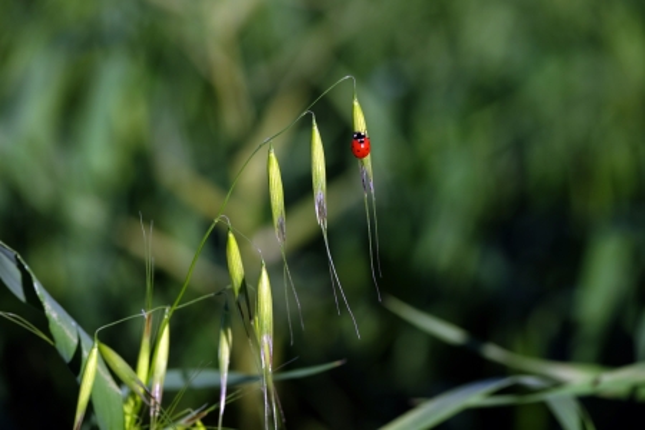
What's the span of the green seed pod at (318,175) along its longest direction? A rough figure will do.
28 mm
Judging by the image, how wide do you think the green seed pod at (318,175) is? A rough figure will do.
4 mm
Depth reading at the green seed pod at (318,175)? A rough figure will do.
347 mm
